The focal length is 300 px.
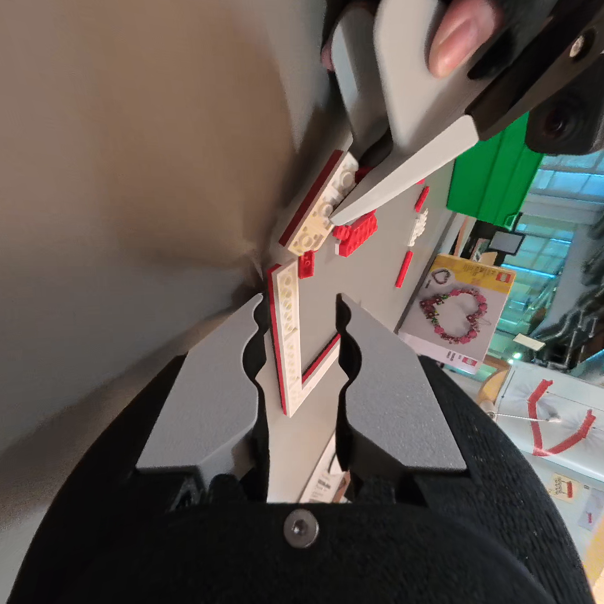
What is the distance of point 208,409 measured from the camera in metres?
0.075

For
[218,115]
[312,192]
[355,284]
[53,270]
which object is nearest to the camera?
[53,270]

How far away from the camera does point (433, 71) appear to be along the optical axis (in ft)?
0.376

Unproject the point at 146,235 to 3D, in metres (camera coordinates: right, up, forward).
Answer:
(-0.049, 0.020, 0.095)

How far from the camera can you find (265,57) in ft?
0.371

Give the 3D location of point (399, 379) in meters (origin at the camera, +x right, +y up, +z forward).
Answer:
(0.028, -0.023, 0.084)

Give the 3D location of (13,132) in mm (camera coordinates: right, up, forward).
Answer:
(-60, 35, 65)

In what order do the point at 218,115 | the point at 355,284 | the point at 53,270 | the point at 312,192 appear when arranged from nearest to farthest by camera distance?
the point at 53,270 < the point at 218,115 < the point at 312,192 < the point at 355,284

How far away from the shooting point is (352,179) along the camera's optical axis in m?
0.139

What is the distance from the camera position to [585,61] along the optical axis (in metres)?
0.110

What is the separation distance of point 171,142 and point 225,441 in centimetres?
8.7

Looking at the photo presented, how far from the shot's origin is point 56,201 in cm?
7.4

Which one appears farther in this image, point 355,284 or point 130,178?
point 355,284

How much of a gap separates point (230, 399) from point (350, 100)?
14.0 centimetres

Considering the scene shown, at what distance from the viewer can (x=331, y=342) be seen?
0.259 meters

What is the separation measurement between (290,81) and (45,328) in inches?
4.91

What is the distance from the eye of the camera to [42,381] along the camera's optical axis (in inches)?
3.22

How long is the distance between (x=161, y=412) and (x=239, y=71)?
111 mm

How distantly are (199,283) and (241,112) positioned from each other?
64mm

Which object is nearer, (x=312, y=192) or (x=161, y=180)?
(x=161, y=180)

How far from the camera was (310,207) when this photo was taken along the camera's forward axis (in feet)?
0.445

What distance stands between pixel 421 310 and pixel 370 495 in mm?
527
